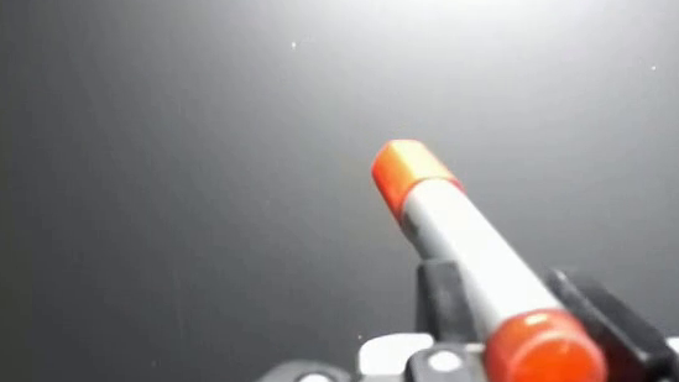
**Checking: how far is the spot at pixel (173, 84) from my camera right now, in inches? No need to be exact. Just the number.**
16

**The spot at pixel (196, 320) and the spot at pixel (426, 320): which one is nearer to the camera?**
spot at pixel (426, 320)

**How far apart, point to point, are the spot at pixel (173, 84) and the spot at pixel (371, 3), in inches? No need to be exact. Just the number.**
4

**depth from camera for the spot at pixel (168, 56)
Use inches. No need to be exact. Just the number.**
16

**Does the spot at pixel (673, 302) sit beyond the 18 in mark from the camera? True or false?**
false

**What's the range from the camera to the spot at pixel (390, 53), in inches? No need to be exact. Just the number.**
15

